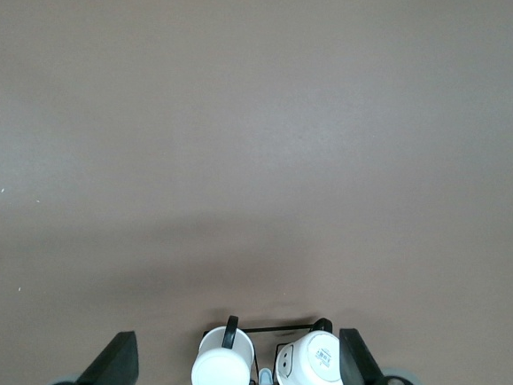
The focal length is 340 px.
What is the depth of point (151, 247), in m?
0.628
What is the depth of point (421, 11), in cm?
57.4
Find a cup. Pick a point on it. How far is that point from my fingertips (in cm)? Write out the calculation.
Where the fingertips would meet: at (239, 335), depth ≈ 16.4 cm
Cup: at (222, 364), depth ≈ 50.9 cm
Ahead = object depth − fingertip depth = 50.9 − 16.4 = 34.5 cm
Right of the fingertips ≈ -4.7 cm
Down from the fingertips ≈ 16.9 cm
Straight-line distance = √(ahead² + right² + down²) = √(34.5² + (-4.7)² + 16.9²) = 38.7 cm
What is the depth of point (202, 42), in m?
0.580
